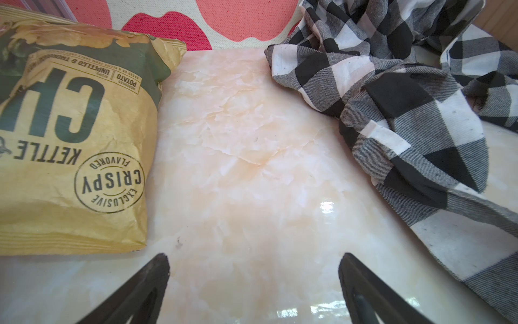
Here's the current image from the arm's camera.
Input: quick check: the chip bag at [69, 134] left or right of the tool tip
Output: Left
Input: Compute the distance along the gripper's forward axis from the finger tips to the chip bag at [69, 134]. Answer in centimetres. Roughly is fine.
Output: 7 cm
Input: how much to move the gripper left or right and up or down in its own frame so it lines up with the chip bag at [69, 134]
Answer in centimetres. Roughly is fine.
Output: 14 cm left, 4 cm up
